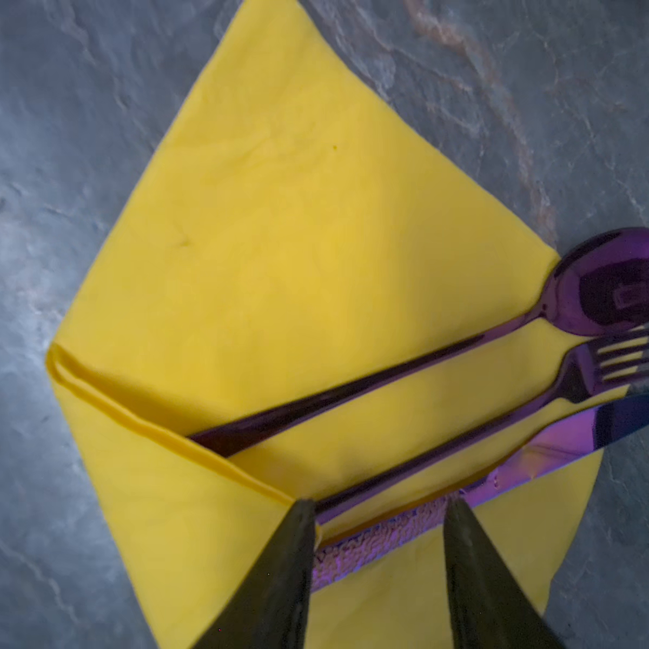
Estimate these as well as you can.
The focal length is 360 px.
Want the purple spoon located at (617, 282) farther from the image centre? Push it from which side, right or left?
left

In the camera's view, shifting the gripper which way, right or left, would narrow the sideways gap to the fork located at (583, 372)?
right

